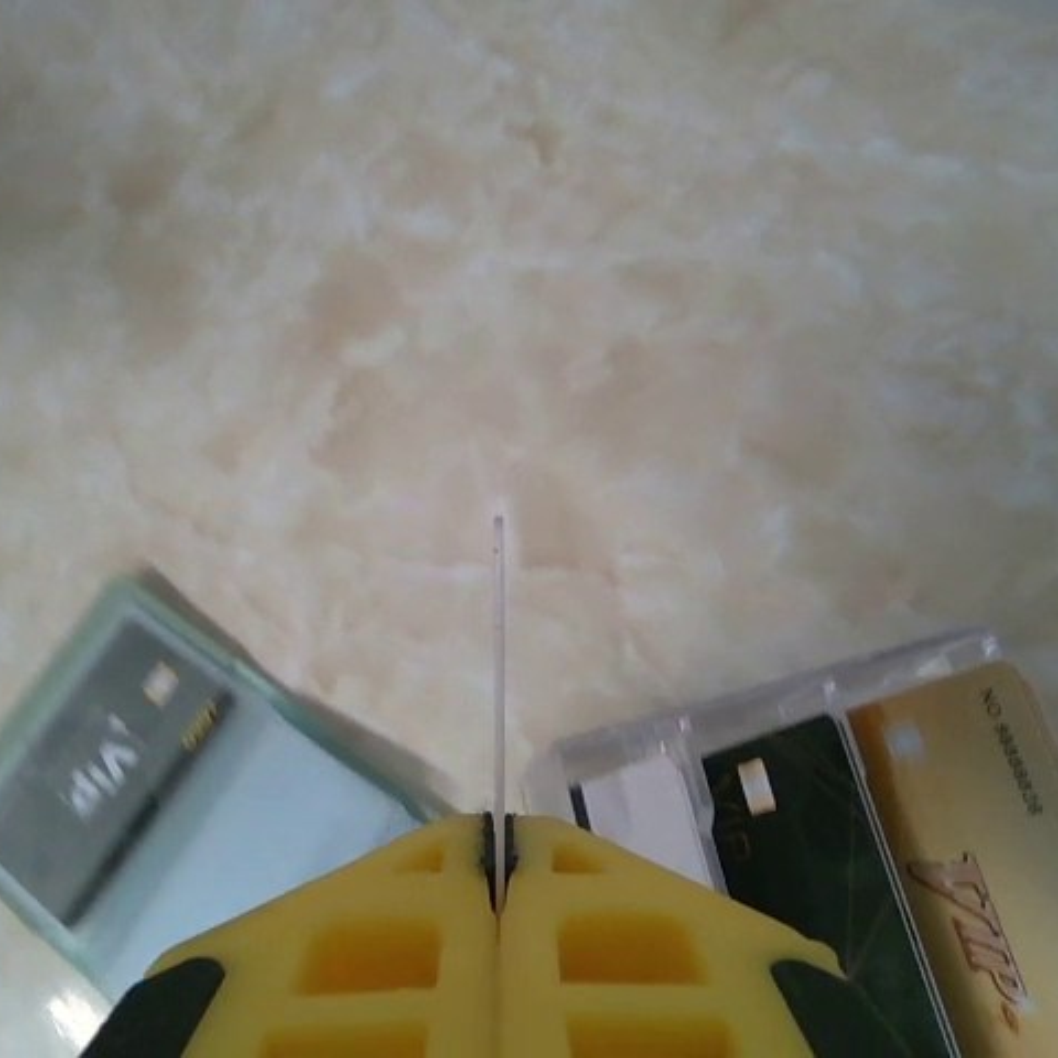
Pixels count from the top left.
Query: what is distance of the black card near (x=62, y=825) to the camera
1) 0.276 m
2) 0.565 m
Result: 1
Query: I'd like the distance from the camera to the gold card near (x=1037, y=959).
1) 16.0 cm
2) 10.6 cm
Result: 1
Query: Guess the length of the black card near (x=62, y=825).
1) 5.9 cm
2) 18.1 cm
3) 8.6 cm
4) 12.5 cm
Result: 3
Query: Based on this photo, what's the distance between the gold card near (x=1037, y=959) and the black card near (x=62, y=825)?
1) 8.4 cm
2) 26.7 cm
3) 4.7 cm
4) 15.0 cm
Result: 2
